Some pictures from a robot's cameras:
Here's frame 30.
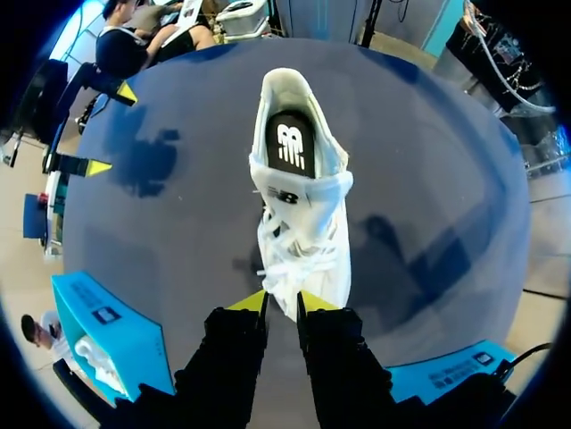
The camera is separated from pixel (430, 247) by 0.227 metres.
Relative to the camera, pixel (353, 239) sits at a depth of 0.242 metres.
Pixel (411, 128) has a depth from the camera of 0.244 metres.
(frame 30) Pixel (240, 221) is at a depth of 0.259 metres.
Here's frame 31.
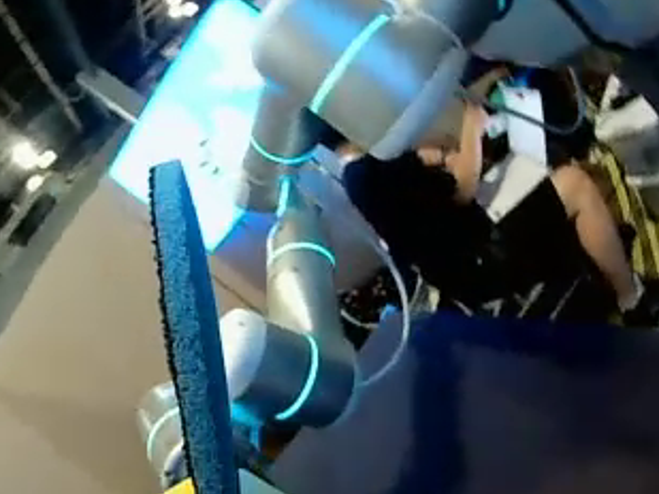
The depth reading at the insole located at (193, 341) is 0.077 metres.
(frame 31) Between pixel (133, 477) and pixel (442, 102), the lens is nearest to pixel (442, 102).
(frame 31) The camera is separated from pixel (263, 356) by 0.418 metres.
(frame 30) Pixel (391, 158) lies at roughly 0.245 metres from the camera.
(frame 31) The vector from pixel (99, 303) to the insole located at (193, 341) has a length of 2.451 metres.
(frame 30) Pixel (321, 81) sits 0.265 metres from the camera.
